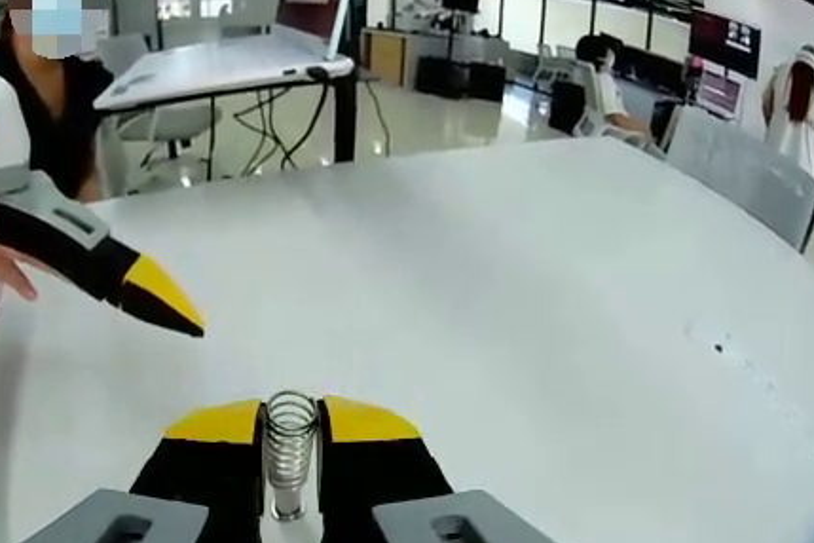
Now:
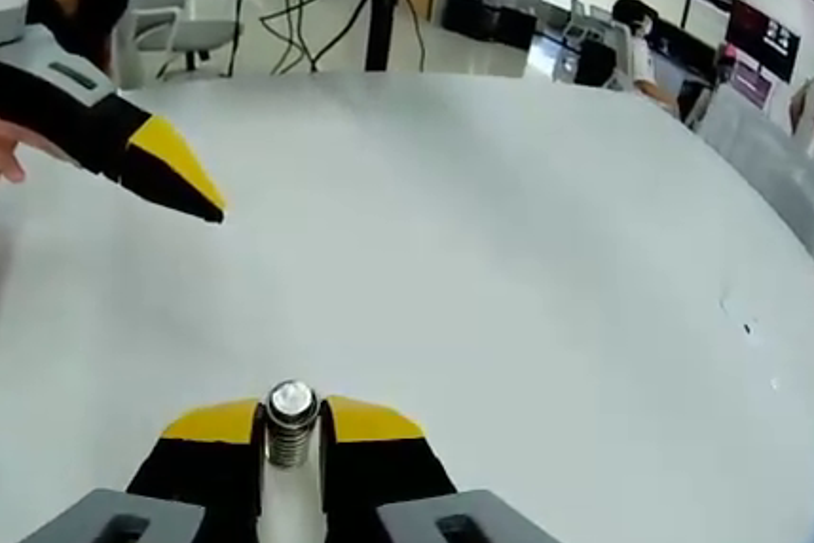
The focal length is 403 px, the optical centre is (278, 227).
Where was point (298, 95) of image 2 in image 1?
[271, 197]
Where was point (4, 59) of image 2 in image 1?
[15, 205]
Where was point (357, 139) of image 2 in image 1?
[324, 235]
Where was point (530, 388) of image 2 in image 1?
[483, 445]
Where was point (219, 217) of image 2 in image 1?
[201, 333]
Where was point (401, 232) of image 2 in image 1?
[363, 321]
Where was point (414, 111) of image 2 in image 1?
[378, 199]
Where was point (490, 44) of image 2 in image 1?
[463, 101]
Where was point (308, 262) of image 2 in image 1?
[281, 356]
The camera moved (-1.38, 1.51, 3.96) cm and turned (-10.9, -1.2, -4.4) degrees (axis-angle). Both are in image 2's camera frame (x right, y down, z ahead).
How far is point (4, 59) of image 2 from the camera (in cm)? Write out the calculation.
In image 1: (15, 205)
Lens distortion: too large to triangulate
Depth ~ 13.2 cm
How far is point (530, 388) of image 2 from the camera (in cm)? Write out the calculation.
In image 1: (483, 445)
Lens distortion: too large to triangulate
Depth ~ 15.9 cm
